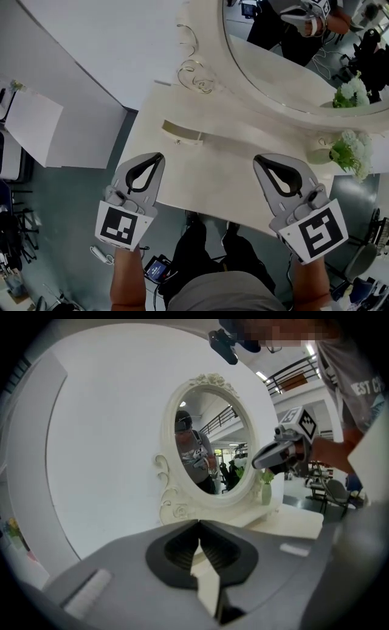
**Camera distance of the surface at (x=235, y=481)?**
52.2 centimetres

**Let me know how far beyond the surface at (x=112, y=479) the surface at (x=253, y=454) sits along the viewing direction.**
21.9 centimetres

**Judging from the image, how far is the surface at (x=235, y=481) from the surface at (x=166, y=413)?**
49.9 centimetres

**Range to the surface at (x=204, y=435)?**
41.1 centimetres

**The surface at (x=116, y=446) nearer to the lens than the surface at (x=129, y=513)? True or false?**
true

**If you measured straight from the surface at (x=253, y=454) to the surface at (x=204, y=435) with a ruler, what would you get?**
34.2 centimetres

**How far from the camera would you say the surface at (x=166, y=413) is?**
30.5 centimetres

